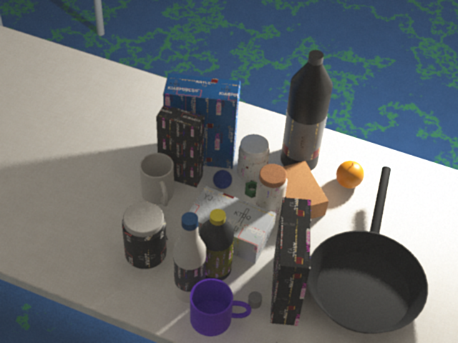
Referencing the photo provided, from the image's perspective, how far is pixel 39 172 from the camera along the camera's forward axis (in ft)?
5.619

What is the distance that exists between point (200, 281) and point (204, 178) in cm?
33.5

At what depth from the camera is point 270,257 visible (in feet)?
5.201

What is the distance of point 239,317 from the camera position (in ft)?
4.804

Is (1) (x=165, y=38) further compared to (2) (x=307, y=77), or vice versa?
(1) (x=165, y=38)

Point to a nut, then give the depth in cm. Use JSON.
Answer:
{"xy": [250, 186], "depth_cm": 170.1}

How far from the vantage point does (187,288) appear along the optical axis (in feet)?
4.810

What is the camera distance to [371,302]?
4.981 ft

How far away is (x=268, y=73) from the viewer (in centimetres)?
292.5

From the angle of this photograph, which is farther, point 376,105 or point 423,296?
point 376,105

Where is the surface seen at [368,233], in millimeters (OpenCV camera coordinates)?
(289, 128, 1583)

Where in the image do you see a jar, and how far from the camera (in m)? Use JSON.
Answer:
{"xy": [252, 156], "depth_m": 1.652}

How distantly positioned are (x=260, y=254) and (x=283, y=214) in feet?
0.668

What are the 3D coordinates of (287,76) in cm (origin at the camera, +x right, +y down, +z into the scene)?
(22.2, -36.3, 291.9)

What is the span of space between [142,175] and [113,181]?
0.377 feet

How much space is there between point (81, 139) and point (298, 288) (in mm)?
679

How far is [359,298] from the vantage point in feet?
4.999

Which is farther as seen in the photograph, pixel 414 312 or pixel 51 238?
pixel 51 238

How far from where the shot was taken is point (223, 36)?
3.060 metres
